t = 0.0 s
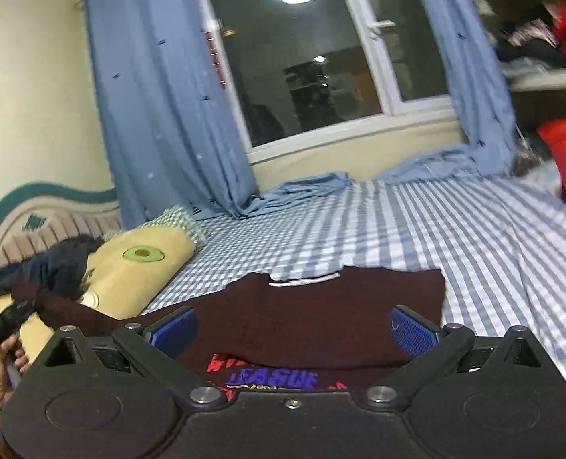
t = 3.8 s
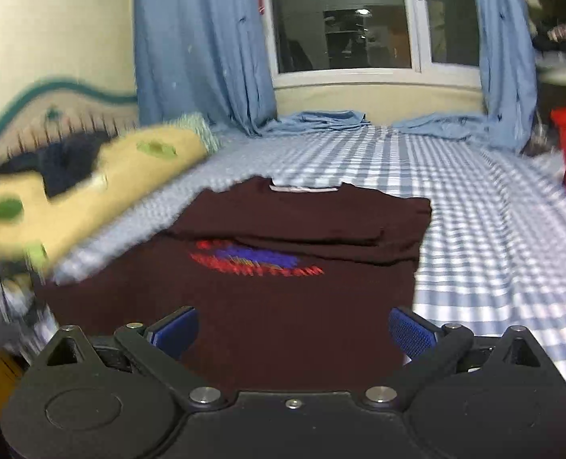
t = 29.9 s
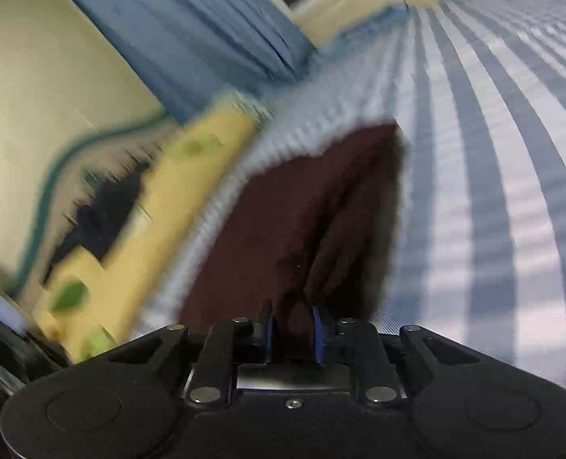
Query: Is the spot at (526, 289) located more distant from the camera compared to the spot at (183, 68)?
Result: No
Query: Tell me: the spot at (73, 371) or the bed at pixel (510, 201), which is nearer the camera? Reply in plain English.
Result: The nearer one is the spot at (73, 371).
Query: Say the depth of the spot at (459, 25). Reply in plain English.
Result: About 49.7 centimetres from the camera.
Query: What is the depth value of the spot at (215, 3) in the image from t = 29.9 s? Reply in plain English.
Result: Roughly 100.8 centimetres from the viewpoint.
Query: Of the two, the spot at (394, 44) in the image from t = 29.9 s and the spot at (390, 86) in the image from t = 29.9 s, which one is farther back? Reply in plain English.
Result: The spot at (394, 44) in the image from t = 29.9 s is farther.
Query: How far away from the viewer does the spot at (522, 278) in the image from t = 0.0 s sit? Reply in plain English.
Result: Close to 41.1 centimetres.
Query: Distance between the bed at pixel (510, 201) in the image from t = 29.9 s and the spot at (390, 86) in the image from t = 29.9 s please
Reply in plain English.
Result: It's about 40.0 centimetres.
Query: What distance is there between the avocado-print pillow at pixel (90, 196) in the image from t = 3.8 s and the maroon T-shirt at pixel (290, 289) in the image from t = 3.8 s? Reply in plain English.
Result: That's roughly 61.6 centimetres.
